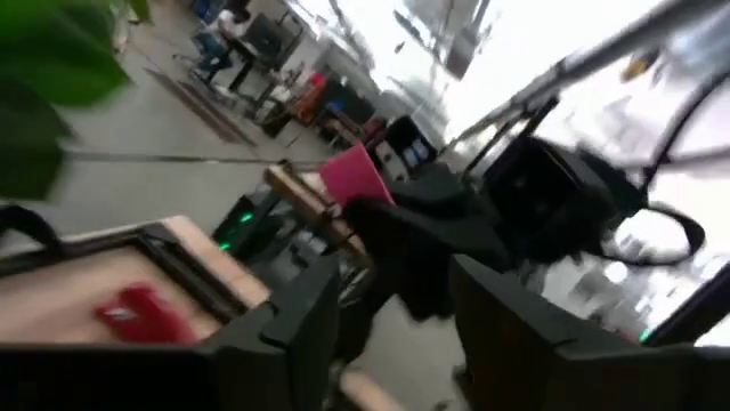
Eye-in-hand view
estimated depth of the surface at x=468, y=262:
9.7 centimeters
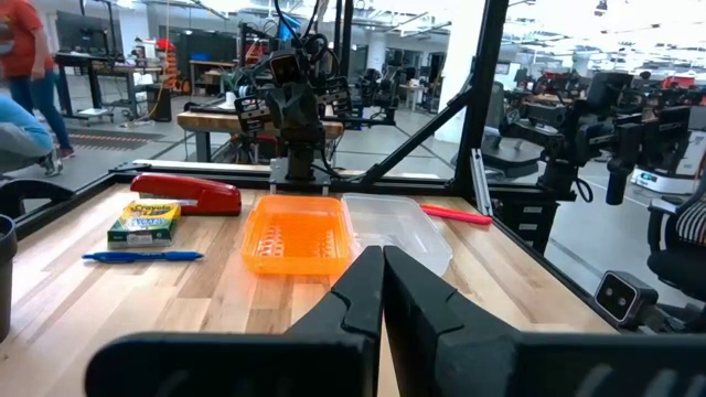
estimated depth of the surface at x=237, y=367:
3.5 centimeters
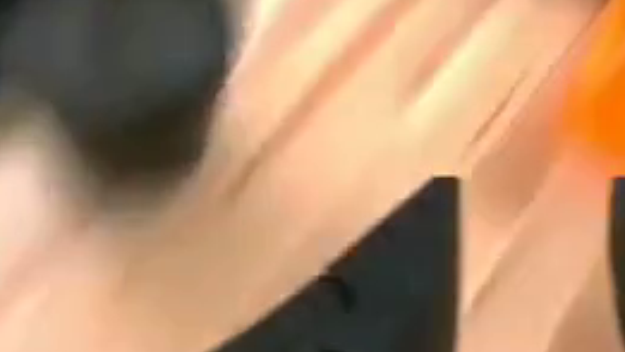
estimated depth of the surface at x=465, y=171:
44.7 centimeters
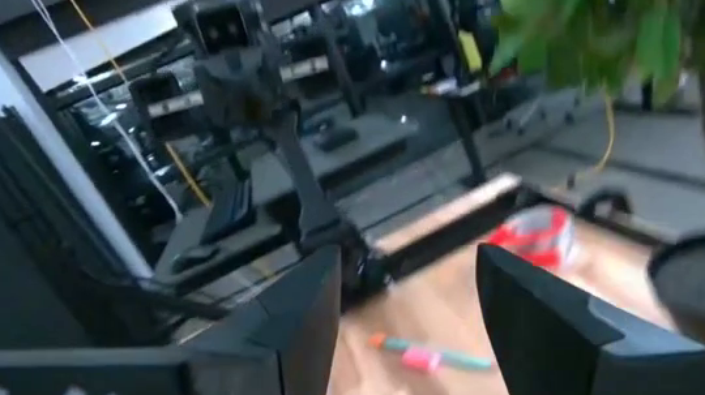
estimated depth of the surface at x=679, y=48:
23.6 centimeters
